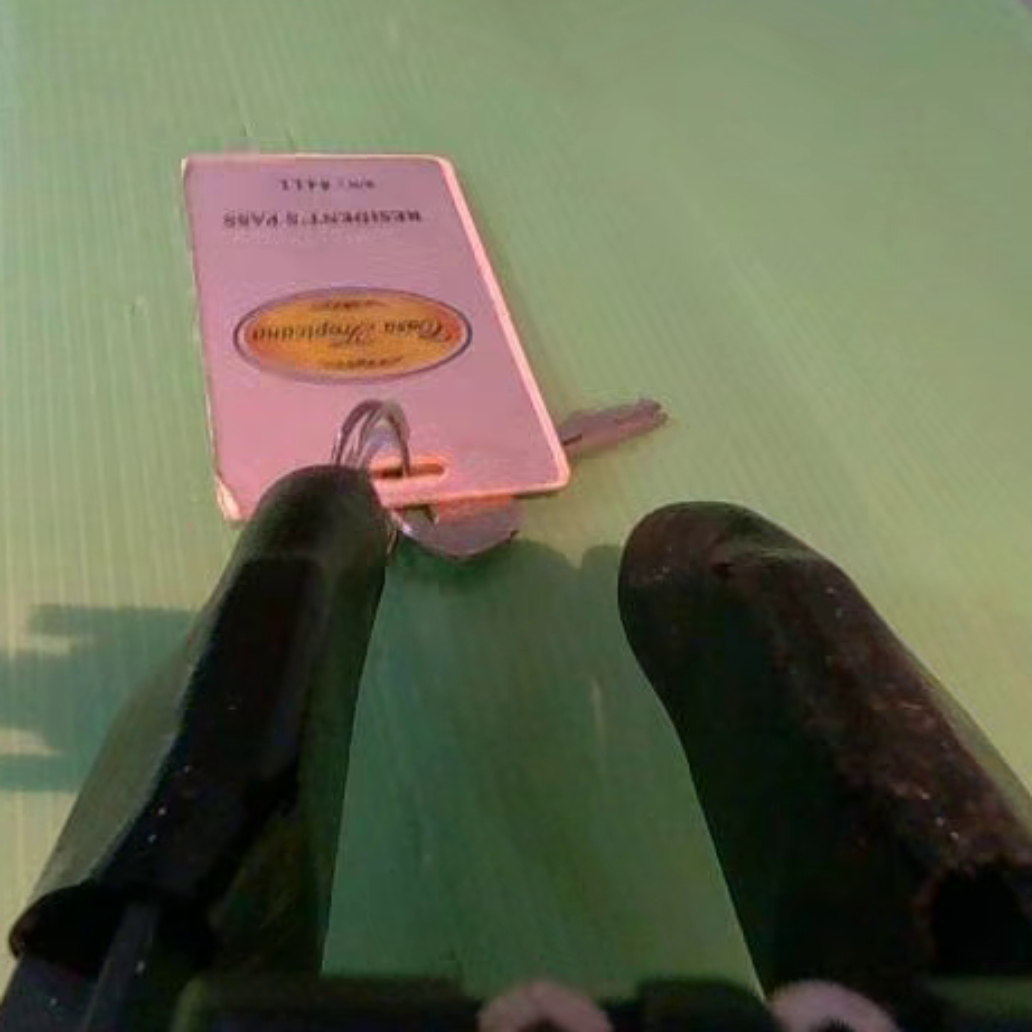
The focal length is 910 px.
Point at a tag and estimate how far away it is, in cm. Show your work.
Pixel: (345, 283)
Edge pixels: (203, 342), (506, 311)
Size in the image = sqrt((506 - 203)^2 + (342 - 311)^2) = 305 px
Real size ≈ 5.1 cm
Depth = focal length * real size / size in the image = 910 * 5.1 / 305 = 15.2 cm
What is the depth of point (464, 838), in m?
0.108
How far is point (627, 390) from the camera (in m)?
0.153
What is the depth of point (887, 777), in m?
0.060
